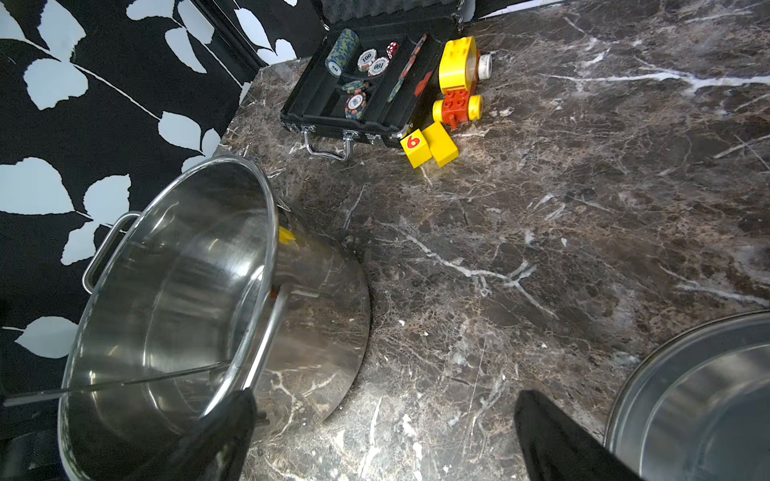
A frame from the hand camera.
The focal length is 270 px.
Ignoring sideways offset, the big round steel pot at (223,284) is ahead of the fingertips along the tool axis by 24.7 cm.
The horizontal offset in the image from the tool tip to the big round steel pot at (223,284) is 22.1 cm to the left.
